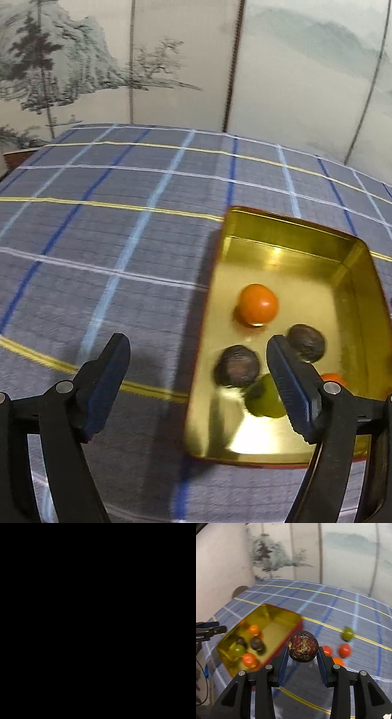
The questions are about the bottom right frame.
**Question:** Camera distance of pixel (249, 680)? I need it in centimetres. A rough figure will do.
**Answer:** 6 cm or so.

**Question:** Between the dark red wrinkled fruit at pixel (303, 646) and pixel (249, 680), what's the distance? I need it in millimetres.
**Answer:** Estimated: 66 mm.

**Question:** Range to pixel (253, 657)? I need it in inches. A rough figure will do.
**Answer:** Its depth is about 8 in.

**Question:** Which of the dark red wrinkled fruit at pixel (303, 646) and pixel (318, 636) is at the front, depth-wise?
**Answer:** Closer: the dark red wrinkled fruit at pixel (303, 646)

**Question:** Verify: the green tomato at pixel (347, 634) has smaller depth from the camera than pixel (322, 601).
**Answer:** yes

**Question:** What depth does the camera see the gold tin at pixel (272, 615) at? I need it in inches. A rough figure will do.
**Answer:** The camera is 13 in from the gold tin at pixel (272, 615).

